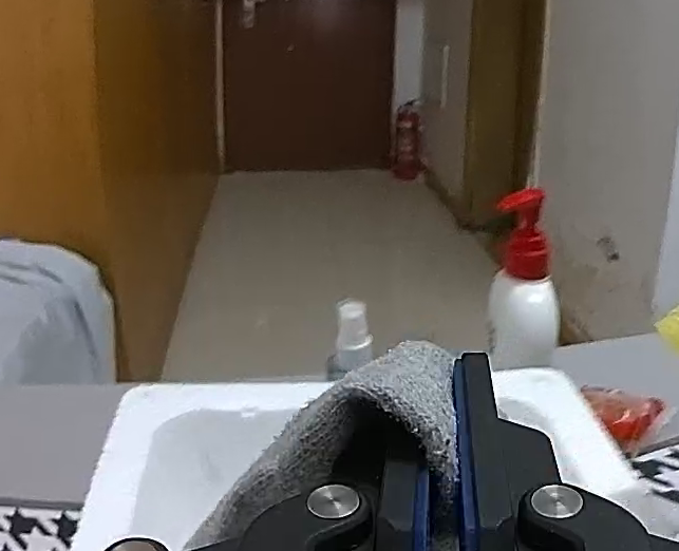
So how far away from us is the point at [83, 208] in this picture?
From the lens, the point at [83, 208] is about 1.36 meters away.
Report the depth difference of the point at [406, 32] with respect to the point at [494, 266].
The front-to-back separation from the point at [494, 266] back to the point at [406, 32] is 1.05 meters.
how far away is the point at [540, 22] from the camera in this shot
Seen from the camera, the point at [540, 22] lies at a depth of 2.08 meters.
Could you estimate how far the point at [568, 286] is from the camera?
The distance between the lens and the point at [568, 286] is 1.96 meters.
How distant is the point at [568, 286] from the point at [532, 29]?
The vector from the point at [532, 29] to the point at [568, 286] has a length of 0.98 meters.
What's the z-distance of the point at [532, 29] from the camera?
Seen from the camera, the point at [532, 29] lies at a depth of 2.20 meters.
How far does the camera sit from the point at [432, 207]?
The camera is separated from the point at [432, 207] by 3.34 meters.
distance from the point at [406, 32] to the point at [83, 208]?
Going straight from the point at [406, 32] to the point at [83, 208] covers 2.83 meters.
